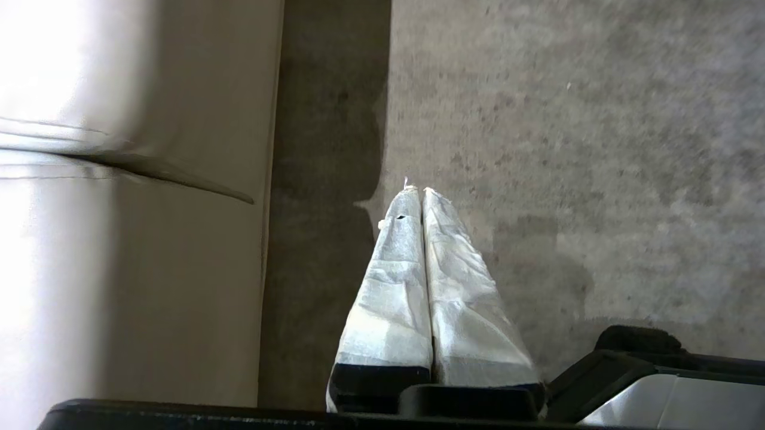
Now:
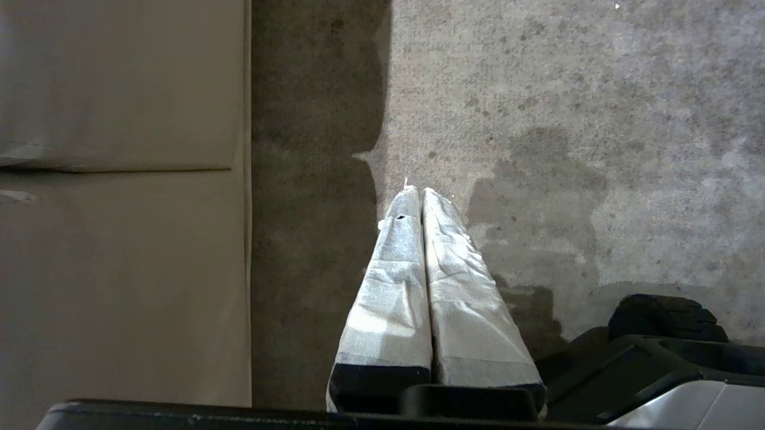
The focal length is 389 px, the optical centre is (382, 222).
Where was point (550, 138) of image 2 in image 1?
[524, 189]
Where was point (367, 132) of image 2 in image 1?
[367, 184]
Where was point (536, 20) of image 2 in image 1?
[506, 95]
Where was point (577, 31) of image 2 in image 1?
[539, 104]
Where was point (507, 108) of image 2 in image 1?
[485, 164]
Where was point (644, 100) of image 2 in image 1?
[599, 158]
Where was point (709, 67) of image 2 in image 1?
[648, 133]
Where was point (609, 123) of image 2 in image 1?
[572, 176]
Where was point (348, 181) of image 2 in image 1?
[349, 225]
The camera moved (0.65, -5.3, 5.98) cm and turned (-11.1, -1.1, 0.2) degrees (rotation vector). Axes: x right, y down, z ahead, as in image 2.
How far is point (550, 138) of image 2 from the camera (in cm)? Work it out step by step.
Match in image 1: (524, 189)
Lens distortion: small
Without the rotation = (524, 189) rotated by (11.1, 1.1, -0.2) degrees = (538, 110)
Parallax in y = 110 - 138 = -28 px
Pixels from centre = 110 - 222 = -112 px
Depth = (focal length * move down - pixels from centre * move ahead) / parallax = (389 * (-5.3) - (-112) * 5.98) / (-28) = (-2061.7 - (-669.76)) / (-28) = -1391.94 / (-28) = 49.7 cm
